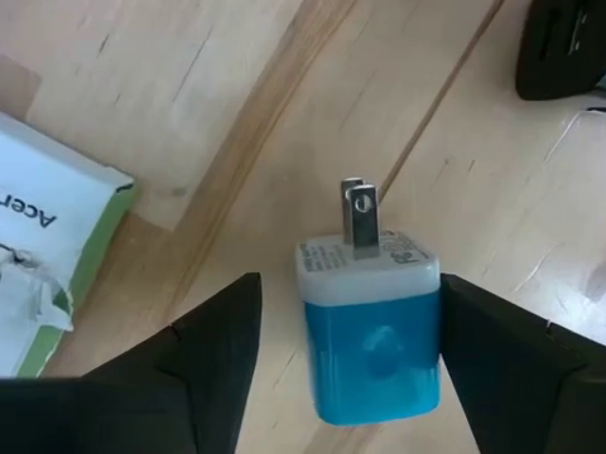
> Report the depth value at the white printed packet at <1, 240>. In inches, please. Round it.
4 in.
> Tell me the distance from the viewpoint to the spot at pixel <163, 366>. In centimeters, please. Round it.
6 cm.
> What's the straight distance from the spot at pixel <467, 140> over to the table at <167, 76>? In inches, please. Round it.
3 in.
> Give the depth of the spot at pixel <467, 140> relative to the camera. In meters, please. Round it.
0.11 m.
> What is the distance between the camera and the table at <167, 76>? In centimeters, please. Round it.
10 cm.
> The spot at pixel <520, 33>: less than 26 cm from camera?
Yes.
